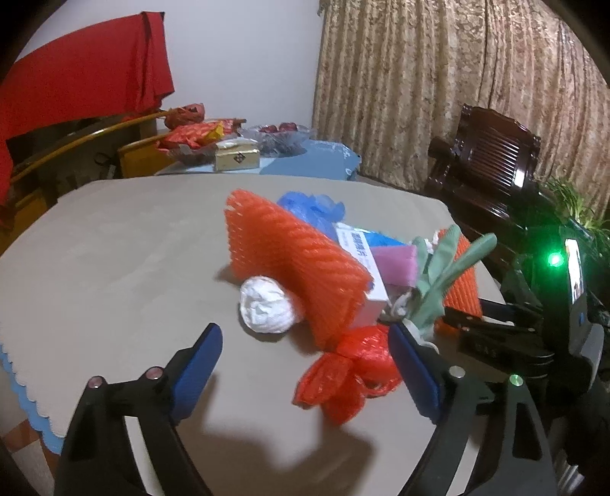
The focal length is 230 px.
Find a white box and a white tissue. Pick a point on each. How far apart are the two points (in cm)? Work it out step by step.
White box: pixel (352, 242), depth ≈ 22.8 cm
White tissue: pixel (270, 309), depth ≈ 18.4 cm
Offset across the image ≈ 9.5 cm
Depth offset = 22.8 - 18.4 = 4.4 cm
Straight-line distance = √(offset across the image² + depth offset²) = √(9.5² + 4.4²) = 10.5 cm
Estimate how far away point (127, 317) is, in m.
0.20
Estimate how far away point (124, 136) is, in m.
0.86
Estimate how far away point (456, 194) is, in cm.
106.0
